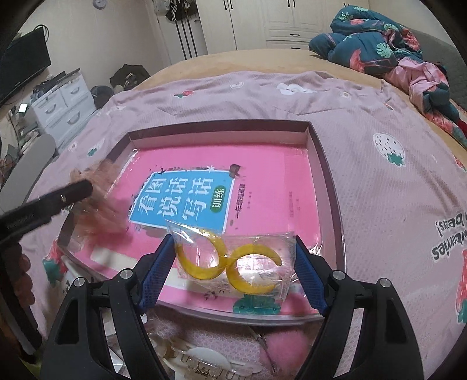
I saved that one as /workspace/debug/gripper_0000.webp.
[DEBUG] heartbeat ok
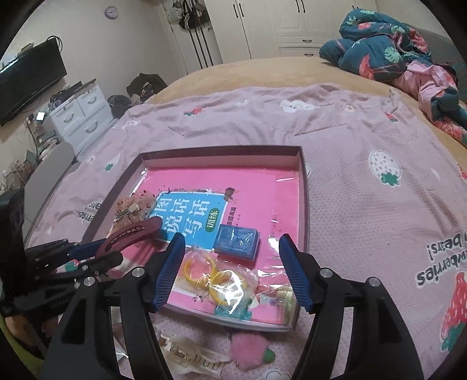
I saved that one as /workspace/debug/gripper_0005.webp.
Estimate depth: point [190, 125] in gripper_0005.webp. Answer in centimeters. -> 40.3
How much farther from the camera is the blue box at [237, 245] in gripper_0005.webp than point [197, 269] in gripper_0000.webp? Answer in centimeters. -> 6.4
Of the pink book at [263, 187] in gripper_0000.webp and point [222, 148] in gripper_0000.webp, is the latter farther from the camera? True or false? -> true
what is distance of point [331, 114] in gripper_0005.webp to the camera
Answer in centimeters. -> 32.7
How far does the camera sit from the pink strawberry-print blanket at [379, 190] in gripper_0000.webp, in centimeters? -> 15.8
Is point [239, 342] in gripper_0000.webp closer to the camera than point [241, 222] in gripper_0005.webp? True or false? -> true
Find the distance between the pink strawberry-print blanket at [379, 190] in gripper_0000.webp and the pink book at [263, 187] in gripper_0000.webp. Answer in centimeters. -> 14.5
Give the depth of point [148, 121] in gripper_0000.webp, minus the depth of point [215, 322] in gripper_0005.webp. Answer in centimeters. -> 22.1
